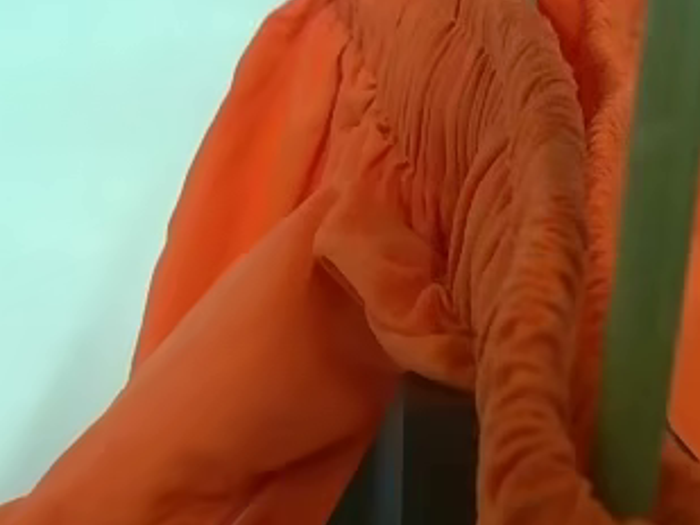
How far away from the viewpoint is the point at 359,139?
0.382 feet

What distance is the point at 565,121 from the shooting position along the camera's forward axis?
0.241 feet

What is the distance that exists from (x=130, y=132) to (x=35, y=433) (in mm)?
101

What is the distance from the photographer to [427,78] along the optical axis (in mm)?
104

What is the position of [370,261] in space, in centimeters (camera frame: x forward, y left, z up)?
(9.4, -0.2, 0.0)

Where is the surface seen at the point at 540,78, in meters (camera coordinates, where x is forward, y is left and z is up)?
(0.079, -0.017, 0.016)

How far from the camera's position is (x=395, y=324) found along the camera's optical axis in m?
0.086

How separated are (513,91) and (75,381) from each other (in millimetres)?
180

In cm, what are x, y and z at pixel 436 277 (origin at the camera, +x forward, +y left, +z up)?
(8.9, -0.9, -0.2)

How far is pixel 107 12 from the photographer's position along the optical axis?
0.320 m

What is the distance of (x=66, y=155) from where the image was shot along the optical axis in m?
0.283

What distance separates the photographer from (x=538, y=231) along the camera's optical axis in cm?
6.4

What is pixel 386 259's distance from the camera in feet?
0.307

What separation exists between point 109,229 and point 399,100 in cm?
17.0

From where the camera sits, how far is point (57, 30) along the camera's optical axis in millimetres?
317
